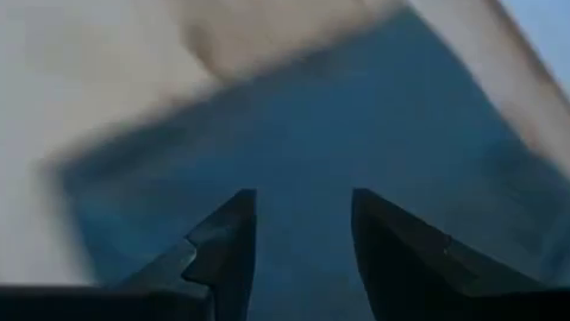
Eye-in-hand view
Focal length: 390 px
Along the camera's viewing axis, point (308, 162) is 23cm out.
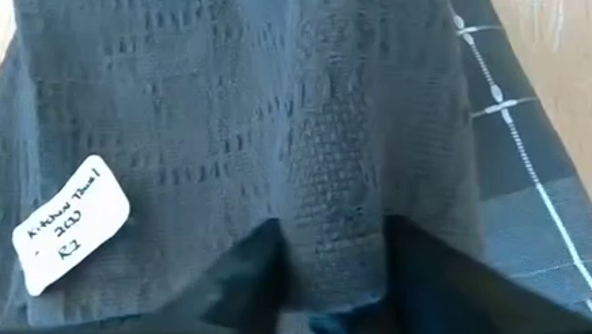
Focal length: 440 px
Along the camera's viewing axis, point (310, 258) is 9cm out.
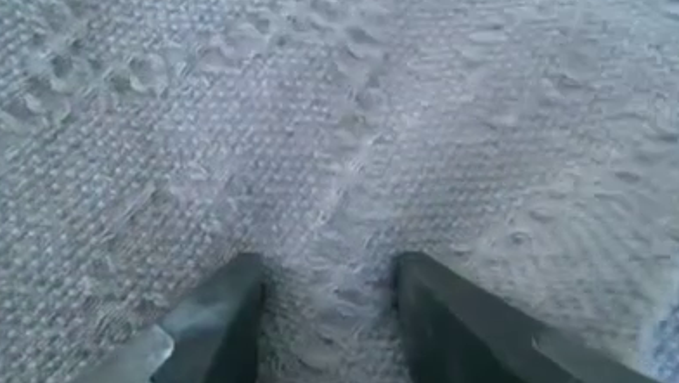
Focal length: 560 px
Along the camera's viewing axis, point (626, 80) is 14cm out.
